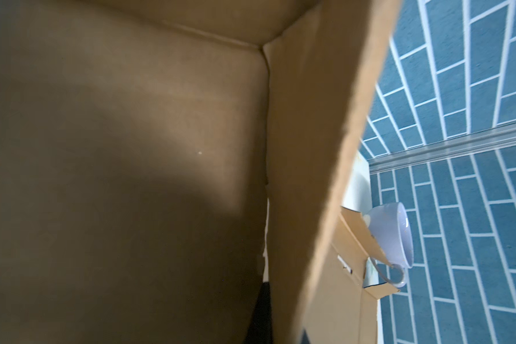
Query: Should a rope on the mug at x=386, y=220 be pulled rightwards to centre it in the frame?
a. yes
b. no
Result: b
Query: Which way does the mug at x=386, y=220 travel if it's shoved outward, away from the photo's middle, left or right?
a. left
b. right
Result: b
